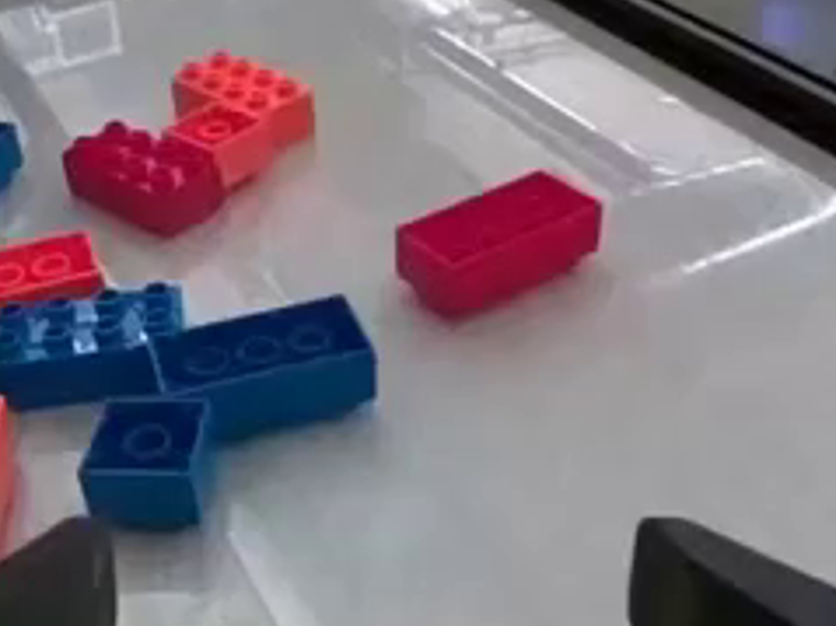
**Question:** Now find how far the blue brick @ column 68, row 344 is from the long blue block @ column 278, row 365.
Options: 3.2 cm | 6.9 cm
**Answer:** 6.9 cm

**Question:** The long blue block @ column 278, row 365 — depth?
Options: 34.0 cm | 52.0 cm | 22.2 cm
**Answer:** 34.0 cm

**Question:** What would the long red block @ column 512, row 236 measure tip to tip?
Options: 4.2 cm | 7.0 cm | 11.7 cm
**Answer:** 7.0 cm

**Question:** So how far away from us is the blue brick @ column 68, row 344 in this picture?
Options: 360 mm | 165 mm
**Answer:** 360 mm

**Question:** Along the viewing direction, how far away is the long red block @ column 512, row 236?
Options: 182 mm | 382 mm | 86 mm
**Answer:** 382 mm

